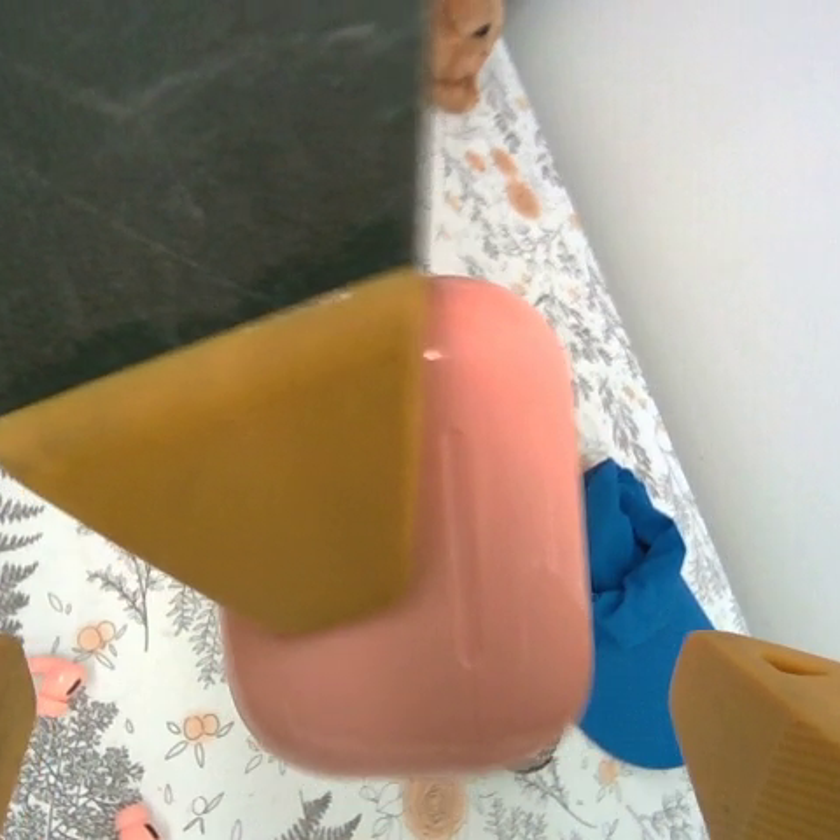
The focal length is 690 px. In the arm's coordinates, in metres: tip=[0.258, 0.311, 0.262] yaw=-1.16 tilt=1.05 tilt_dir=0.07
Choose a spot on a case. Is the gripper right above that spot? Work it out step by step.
Case: pixel (496, 580)
Where the gripper would land: (352, 669)
Gap right in the image ≈ 0.001 m
Gap up in the image ≈ 0.005 m
Image right, in the arm's axes = (cos(yaw), sin(yaw)) = (cos(-1.16), sin(-1.16)) = (0.399, -0.917)
Image up, in the arm's axes = (-sin(yaw), cos(yaw)) = (0.917, 0.399)
Move = gap right × image right + gap up × image up = 0.001 × (0.399, -0.917) + 0.005 × (0.917, 0.399) = (0.005, 0.001) m
Goal = tip + move = (0.258, 0.311) + (0.005, 0.001) = (0.263, 0.312) m
Length of the move = √(0.005² + 0.001²) = 0.005 m
Lined up (within 0.02 m)? 0.005 < 0.02, so yes
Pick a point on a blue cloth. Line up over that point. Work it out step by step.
Blue cloth: pixel (636, 613)
Where the gripper would land: (352, 669)
Gap right in the image ≈ 0.305 m
Gap up in the image ≈ 0.078 m
Image right, in the arm's axes = (cos(yaw), sin(yaw)) = (cos(-1.16), sin(-1.16)) = (0.399, -0.917)
Image up, in the arm's axes = (-sin(yaw), cos(yaw)) = (0.917, 0.399)
Move = gap right × image right + gap up × image up = 0.305 × (0.399, -0.917) + 0.078 × (0.917, 0.399) = (0.193, -0.249) m
Goal = tip + move = (0.258, 0.311) + (0.193, -0.249) = (0.451, 0.062) m
Length of the move = √(0.193² + (-0.249)²) = 0.315 m
Already lined up (within 0.02 m)? 0.315 ≥ 0.02, so no
